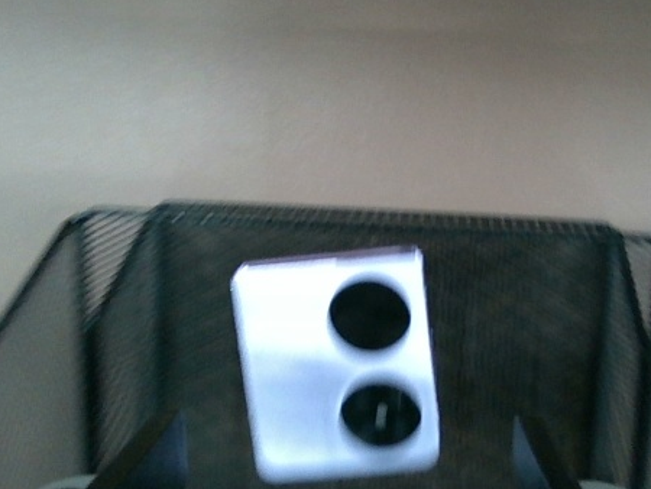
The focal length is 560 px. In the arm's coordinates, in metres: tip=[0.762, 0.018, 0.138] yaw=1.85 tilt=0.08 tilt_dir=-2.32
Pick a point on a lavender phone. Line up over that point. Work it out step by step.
Lavender phone: at (346, 444)
Where the gripper would land: (367, 375)
Error right in the picture ≈ -0.009 m
Error up in the picture ≈ -0.028 m
Picture right, in the arm's axes = (cos(yaw), sin(yaw)) = (cos(1.85), sin(1.85)) = (-0.276, 0.961)
Picture up, in the arm's axes = (-sin(yaw), cos(yaw)) = (-0.961, -0.276)
Move = error right × picture right + error up × picture up = -0.009 × (-0.276, 0.961) + (-0.028) × (-0.961, -0.276) = (0.029, -0.001) m
New position = tip + move = (0.762, 0.018) + (0.029, -0.001) = (0.791, 0.017) m
Length of the move = √(0.029² + (-0.001)²) = 0.029 m
Already lined up (within 0.02 m)? 0.029 ≥ 0.02, so no
